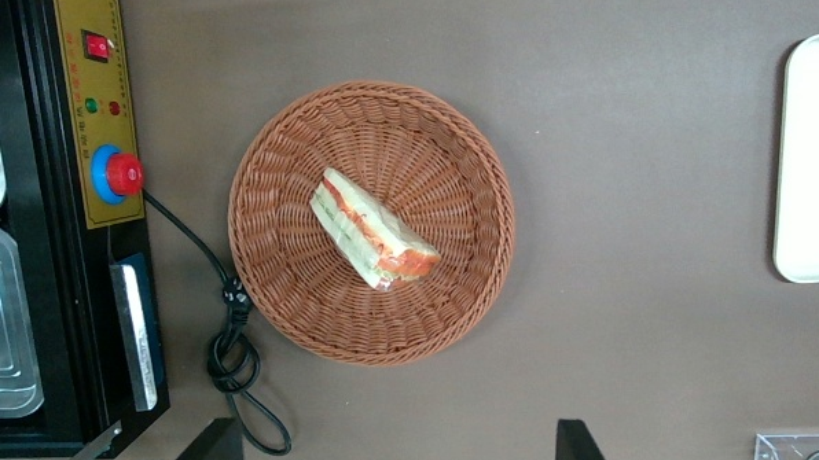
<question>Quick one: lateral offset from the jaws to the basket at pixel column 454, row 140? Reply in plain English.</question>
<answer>Taken left-right from the claw, the basket is located 1 inch right.</answer>
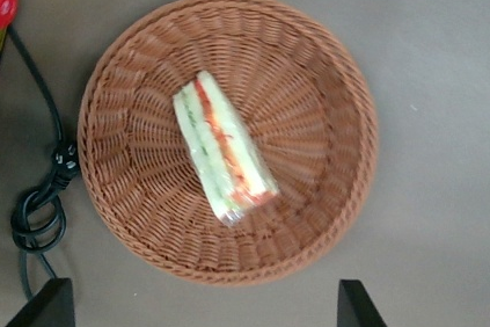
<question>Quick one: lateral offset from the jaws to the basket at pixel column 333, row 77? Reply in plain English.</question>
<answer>Taken left-right from the claw, the basket is located 4 inches right.</answer>
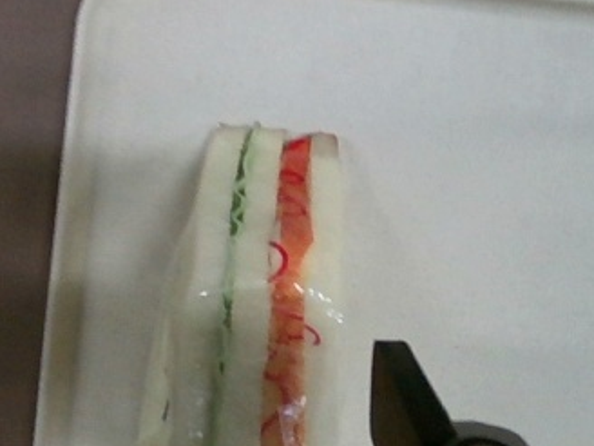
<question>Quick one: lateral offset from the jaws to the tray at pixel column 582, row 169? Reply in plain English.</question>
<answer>Taken left-right from the claw, the tray at pixel column 582, row 169 is located 6 inches right.</answer>
